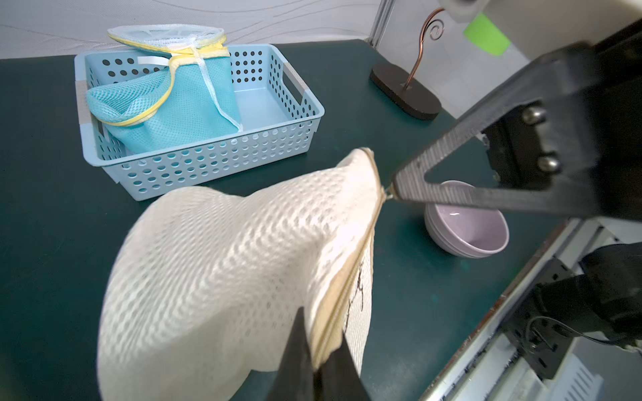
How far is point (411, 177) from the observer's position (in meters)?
0.104

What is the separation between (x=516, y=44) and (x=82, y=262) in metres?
0.410

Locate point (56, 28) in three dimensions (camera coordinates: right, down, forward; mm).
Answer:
(-472, -280, 406)

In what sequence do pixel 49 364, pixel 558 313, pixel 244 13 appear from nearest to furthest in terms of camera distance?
pixel 49 364 < pixel 558 313 < pixel 244 13

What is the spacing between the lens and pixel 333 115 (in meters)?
0.489

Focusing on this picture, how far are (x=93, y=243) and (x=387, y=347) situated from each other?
1.190 ft

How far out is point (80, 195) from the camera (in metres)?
0.286

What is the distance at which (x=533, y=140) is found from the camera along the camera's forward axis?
3.70 inches

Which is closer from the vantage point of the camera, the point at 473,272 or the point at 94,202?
the point at 94,202

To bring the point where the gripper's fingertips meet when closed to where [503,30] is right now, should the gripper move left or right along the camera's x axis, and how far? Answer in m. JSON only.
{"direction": "right", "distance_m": 0.094}

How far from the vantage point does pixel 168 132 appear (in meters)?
0.284

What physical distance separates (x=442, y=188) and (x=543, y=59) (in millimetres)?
58

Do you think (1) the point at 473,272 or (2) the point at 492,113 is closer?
(2) the point at 492,113

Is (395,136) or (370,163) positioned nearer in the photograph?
(370,163)

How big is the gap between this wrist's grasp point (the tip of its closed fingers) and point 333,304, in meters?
0.026

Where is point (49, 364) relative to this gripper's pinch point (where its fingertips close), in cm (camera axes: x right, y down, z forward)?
(-24.0, 9.4, 10.7)

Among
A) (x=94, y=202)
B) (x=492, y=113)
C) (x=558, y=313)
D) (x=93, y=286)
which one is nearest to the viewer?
(x=492, y=113)

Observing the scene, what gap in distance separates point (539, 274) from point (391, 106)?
42.0 centimetres

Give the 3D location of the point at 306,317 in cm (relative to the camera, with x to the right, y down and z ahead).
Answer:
(-0.3, 3.7, 7.3)

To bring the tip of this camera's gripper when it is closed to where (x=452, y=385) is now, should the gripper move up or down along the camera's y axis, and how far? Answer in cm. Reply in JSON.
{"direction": "down", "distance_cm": 15.9}

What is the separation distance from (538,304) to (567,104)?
0.375 metres

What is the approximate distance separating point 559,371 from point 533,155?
371mm

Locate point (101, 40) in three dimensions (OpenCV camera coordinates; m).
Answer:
(-0.432, -0.288, 0.451)

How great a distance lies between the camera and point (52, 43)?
1.363 ft

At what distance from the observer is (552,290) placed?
321mm

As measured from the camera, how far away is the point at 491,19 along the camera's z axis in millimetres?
113

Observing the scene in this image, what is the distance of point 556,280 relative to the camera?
0.363 metres
